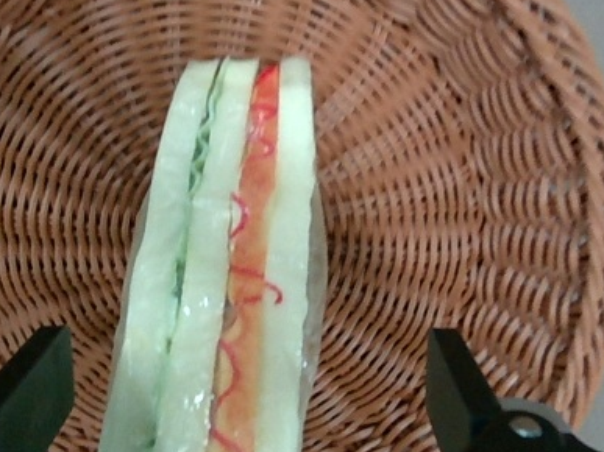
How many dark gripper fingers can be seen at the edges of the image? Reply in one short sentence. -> Two dark gripper fingers can be seen.
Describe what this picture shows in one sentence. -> A long wrapped sandwich with pale bread, a green wavy layer and an orange filling with red squiggles lies in a brown woven basket, with dark gripper fingers at the lower edges.
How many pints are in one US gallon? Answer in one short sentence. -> There are 8 pints in one US gallon.
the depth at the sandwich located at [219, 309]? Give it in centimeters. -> 16.2cm
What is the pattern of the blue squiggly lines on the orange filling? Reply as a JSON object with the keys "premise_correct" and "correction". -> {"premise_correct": false, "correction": "The squiggly lines on the orange filling are red, not blue."}
